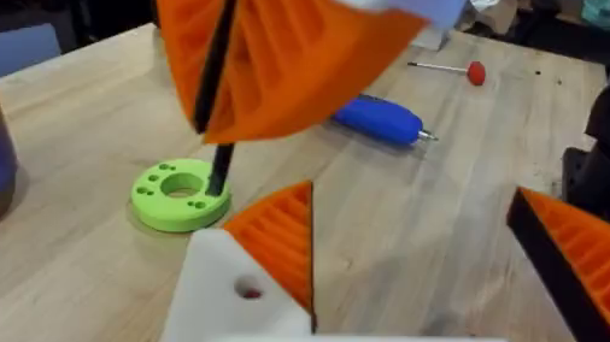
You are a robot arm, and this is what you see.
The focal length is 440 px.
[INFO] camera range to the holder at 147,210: 38cm
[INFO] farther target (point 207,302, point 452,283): point 452,283
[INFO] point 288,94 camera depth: 11cm
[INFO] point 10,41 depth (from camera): 134cm
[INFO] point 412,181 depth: 48cm
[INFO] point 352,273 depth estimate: 37cm
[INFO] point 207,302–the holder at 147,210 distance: 30cm
